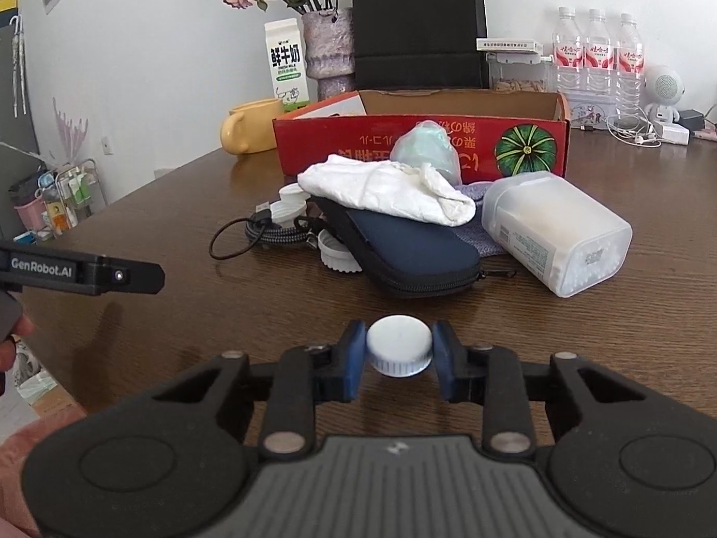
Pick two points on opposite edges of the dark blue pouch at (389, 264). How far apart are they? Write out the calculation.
True span ≈ 4.4 cm
Endpoints: (383, 292), (400, 217)
Span in pixels = √((400 − 383)² + (292 − 217)²) = 77 px
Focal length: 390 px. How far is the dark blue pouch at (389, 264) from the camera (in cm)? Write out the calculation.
Distance from the camera = focal length × true span ÷ span in pixels = 390 × 4.4 ÷ 77 = 22.3 cm
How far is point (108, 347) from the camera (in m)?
0.191
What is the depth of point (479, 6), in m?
0.592
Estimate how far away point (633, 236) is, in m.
0.267
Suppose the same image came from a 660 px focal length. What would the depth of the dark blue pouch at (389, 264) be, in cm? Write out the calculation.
Distance from the camera = focal length × true span ÷ span in pixels = 660 × 4.4 ÷ 77 = 37.7 cm
